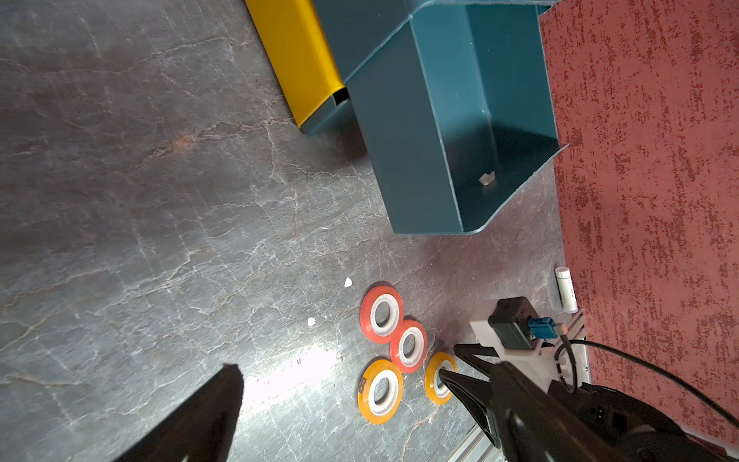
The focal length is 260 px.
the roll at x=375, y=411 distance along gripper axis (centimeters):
9.2
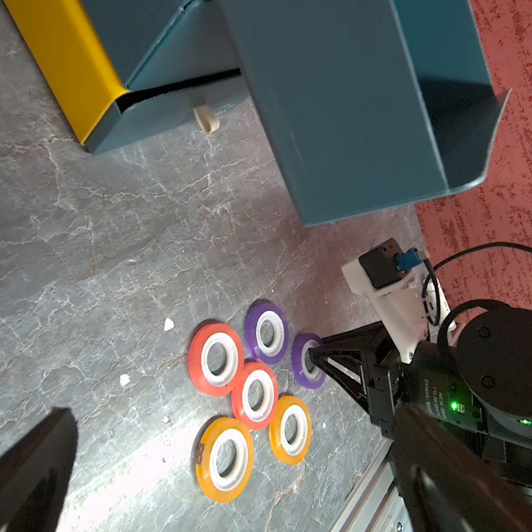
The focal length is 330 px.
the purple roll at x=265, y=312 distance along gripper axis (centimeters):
19.7
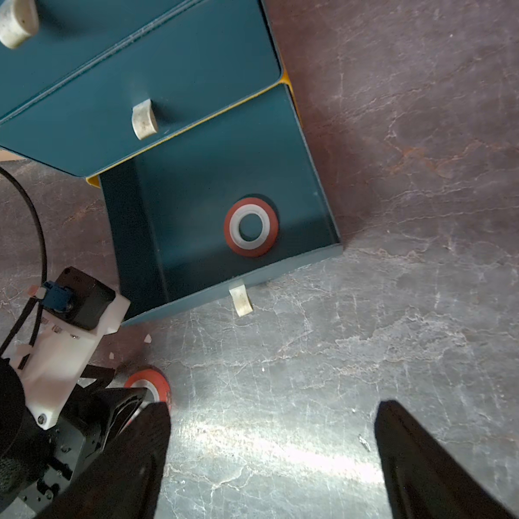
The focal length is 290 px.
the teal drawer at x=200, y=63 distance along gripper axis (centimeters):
14.4
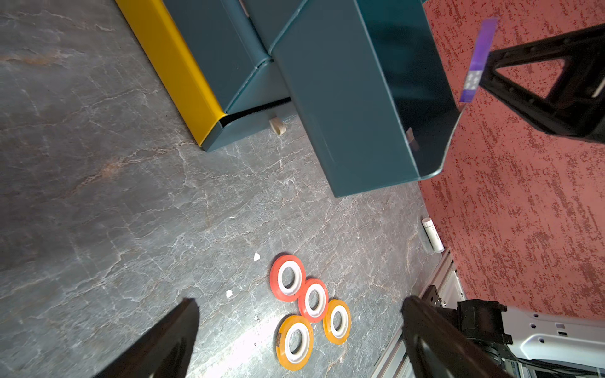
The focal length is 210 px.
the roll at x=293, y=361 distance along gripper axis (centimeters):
7.7
